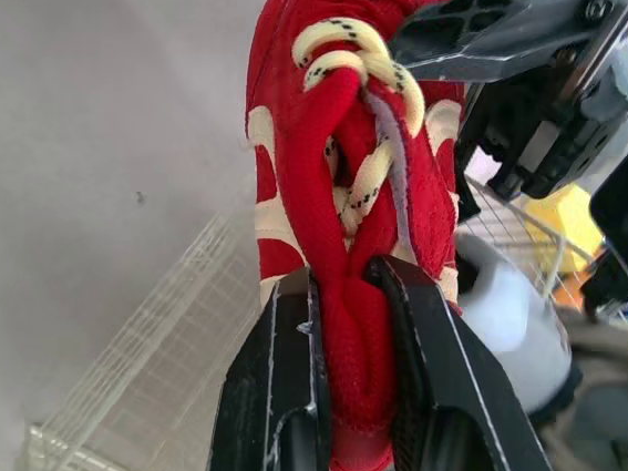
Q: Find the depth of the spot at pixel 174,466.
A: 30cm
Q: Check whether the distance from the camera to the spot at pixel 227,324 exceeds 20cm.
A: Yes
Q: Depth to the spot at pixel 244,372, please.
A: 6cm
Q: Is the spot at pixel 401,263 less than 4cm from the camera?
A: No
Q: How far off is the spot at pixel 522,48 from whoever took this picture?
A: 10cm
